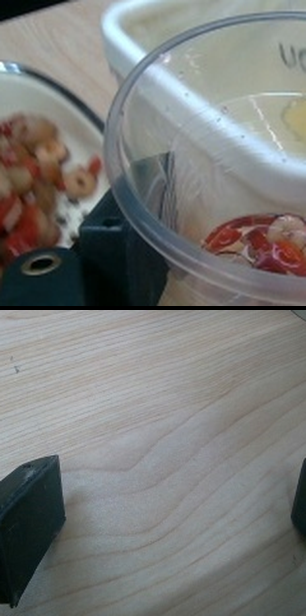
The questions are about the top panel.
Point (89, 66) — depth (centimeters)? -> 46.3
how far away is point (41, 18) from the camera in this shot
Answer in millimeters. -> 544
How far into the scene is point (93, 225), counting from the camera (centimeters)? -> 7.4
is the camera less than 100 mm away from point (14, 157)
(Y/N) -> N
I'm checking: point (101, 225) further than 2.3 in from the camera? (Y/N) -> Y
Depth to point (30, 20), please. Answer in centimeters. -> 54.2
